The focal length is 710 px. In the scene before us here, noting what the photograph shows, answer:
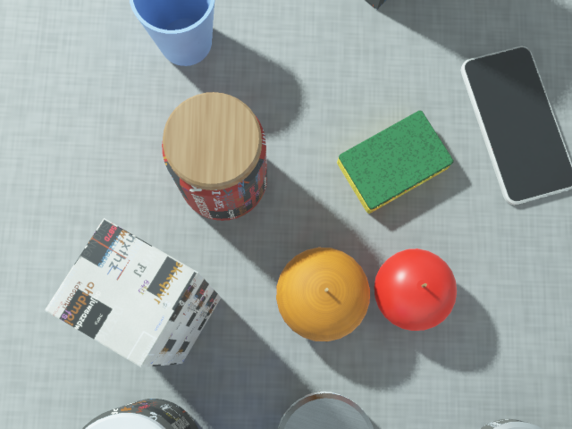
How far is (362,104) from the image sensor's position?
0.695 metres

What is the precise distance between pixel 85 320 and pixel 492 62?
46.3 centimetres

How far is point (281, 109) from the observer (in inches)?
27.25

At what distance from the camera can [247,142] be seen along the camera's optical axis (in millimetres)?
551

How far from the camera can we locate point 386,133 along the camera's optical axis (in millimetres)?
663

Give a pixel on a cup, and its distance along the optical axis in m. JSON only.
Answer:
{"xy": [174, 18], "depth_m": 0.700}

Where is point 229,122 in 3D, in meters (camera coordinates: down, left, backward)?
(-0.071, 0.044, -0.554)

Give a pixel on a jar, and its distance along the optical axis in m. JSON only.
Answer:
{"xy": [216, 155], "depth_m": 0.548}

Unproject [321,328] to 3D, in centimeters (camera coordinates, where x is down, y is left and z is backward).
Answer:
(9.4, -2.9, -58.9)

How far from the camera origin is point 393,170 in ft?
2.155

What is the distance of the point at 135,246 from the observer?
1.506 ft

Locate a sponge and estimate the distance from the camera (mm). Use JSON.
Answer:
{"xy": [394, 161], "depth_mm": 658}

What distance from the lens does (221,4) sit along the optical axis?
71.2cm

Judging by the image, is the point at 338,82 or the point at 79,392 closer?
the point at 79,392

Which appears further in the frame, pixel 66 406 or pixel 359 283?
pixel 66 406

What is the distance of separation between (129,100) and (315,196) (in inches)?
7.94

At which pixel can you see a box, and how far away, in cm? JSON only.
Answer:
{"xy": [134, 298], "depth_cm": 45.3}

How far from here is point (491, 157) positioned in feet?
2.239

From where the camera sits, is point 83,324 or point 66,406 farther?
point 66,406

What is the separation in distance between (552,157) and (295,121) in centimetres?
24.9

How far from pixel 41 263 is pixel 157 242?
10.7 cm
